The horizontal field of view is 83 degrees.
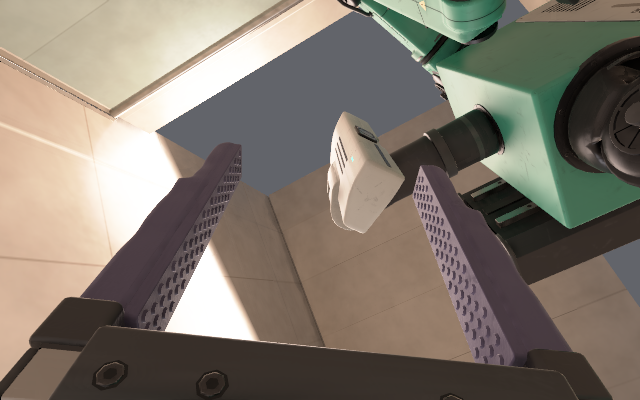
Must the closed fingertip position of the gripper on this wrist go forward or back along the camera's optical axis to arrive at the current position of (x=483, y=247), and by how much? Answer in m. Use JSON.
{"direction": "back", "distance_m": 0.057}

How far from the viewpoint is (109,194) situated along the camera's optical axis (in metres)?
1.86

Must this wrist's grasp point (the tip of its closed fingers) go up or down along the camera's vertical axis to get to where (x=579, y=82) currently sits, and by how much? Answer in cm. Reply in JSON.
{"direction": "up", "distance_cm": 8.5}

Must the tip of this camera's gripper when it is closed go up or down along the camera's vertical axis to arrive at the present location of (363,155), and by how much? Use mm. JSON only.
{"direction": "up", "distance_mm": 31}

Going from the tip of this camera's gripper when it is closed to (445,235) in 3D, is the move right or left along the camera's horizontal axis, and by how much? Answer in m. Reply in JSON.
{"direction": "right", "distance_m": 0.038}

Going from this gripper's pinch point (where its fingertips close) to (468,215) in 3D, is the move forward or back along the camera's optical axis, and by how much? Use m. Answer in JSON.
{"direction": "back", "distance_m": 0.041}

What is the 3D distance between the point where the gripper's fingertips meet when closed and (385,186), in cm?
19.5

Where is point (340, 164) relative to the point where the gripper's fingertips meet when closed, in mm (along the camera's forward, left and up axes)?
(269, -20, 29)

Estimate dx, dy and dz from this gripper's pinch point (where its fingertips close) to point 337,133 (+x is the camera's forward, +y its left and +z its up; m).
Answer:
(0.345, -0.020, 0.081)

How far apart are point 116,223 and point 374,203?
180.2cm

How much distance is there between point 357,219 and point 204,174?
259 millimetres

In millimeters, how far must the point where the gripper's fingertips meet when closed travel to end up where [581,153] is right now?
264

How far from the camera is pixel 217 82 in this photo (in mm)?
2271

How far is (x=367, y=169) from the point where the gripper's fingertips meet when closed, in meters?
0.18

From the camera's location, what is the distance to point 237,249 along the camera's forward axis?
289.2 cm

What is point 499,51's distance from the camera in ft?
1.42

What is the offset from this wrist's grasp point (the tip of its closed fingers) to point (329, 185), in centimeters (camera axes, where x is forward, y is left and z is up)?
(30.1, -0.8, 0.5)

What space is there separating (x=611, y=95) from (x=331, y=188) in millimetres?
276

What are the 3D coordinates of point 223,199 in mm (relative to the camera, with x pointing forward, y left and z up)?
(137, 37, 0)

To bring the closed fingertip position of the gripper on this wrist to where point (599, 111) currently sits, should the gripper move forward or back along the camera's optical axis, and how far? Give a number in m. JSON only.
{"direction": "forward", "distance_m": 0.111}
